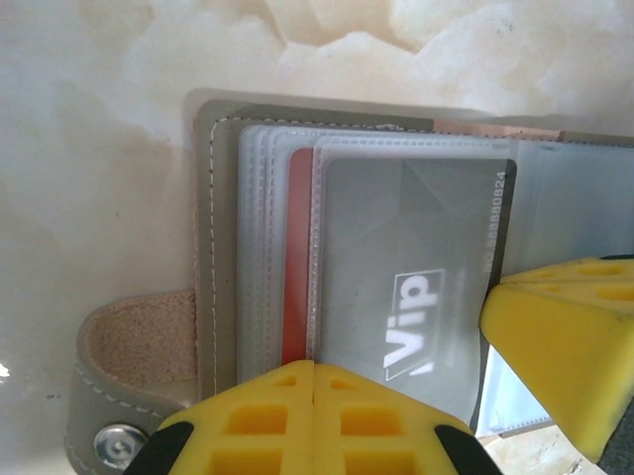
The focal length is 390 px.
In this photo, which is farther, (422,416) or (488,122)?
(488,122)

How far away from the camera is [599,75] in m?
0.122

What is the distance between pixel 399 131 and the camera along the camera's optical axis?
0.094 meters

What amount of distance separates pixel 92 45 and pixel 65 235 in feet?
0.121

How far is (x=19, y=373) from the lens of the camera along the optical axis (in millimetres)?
80

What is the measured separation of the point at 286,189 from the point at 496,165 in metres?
0.058

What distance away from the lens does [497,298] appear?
10.6 cm

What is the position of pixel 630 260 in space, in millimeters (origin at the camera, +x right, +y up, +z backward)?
(92, -6, -111)

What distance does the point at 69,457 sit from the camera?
8.0 cm

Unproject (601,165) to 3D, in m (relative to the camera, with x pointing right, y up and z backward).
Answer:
(0.089, 0.023, -0.118)

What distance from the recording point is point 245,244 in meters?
0.084

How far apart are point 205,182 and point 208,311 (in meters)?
0.029

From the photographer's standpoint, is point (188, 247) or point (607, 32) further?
point (607, 32)

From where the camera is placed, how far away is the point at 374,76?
0.094 metres

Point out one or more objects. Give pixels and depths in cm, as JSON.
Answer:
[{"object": "card holder", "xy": [213, 248], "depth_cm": 8.7}]

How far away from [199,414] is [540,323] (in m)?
0.079

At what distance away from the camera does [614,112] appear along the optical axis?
128 mm

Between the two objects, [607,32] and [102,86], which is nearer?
[102,86]
